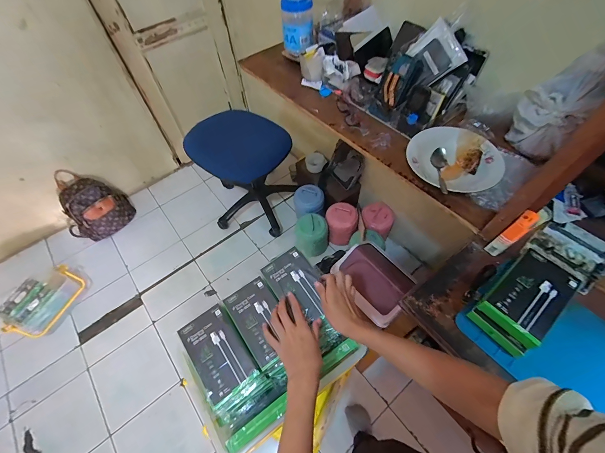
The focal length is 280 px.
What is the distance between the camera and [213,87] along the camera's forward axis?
1.571 m

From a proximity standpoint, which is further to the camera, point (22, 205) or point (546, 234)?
point (22, 205)

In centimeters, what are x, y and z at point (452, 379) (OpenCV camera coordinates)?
(20.1, 20.4, 37.5)

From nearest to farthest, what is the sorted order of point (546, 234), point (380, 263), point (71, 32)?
point (546, 234)
point (380, 263)
point (71, 32)

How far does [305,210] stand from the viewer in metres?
1.402

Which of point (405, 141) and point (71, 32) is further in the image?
point (71, 32)

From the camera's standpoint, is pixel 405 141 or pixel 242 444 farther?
pixel 405 141

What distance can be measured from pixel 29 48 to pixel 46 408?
4.562 feet

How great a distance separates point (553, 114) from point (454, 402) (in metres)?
0.601

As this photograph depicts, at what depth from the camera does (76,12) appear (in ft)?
3.481

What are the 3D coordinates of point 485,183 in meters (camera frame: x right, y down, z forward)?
(0.414, -0.097, 0.637)

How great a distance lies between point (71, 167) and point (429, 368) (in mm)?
1768

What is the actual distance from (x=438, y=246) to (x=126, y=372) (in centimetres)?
144.6

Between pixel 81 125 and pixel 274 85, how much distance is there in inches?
40.94

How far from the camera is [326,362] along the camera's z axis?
622 millimetres

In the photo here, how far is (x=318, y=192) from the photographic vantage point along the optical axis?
1.377 metres

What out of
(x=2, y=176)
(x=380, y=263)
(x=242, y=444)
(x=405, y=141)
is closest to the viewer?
(x=242, y=444)

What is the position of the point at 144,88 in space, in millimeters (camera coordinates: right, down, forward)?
(-766, -669, 1366)

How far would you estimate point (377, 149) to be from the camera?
0.711 meters

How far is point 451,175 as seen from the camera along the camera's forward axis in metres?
0.665

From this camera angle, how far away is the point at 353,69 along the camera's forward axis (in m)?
0.772

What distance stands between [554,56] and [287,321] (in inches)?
31.27

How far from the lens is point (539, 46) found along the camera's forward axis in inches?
25.17
